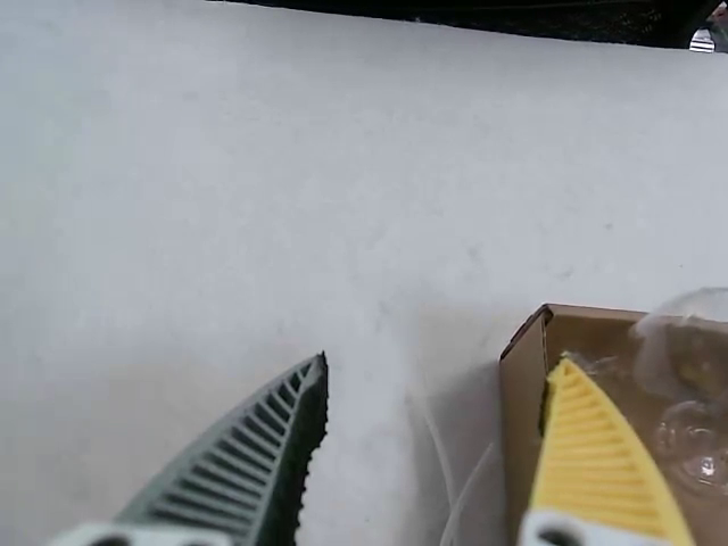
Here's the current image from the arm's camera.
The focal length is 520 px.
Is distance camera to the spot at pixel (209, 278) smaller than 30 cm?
Yes.
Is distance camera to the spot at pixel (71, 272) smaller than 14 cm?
No.
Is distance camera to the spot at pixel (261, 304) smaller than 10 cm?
No.
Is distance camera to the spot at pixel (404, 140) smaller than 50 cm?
Yes.
